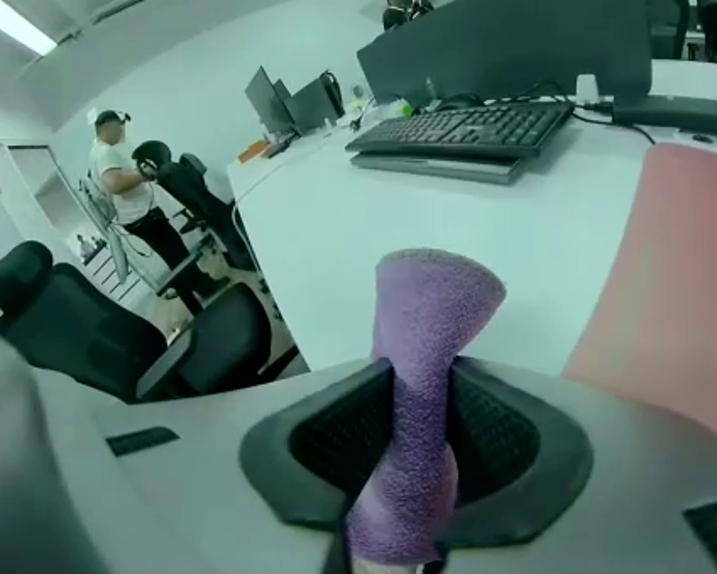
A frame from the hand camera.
**How far does the camera sit from the purple cloth near 418,361?
[A] 0.027 m
[B] 0.095 m
[C] 0.051 m
[D] 0.179 m**
B

**How far does the camera sit from the spot at pixel 198,109?
[A] 4.556 m
[B] 2.702 m
[C] 1.603 m
[D] 7.680 m**
B

**How far does the camera sit from the spot at pixel 388,163?
[A] 0.389 m
[B] 0.186 m
[C] 0.563 m
[D] 0.269 m**
A

**How far does the camera sit from the spot at pixel 589,314?
[A] 0.118 m
[B] 0.332 m
[C] 0.557 m
[D] 0.198 m**
A

**How far does the camera sit from the spot at pixel 335,219?
[A] 0.189 m
[B] 0.363 m**
B

**How far does the camera sit from the spot at pixel 278,246?
[A] 0.179 m
[B] 0.083 m
[C] 0.389 m
[D] 0.038 m**
C

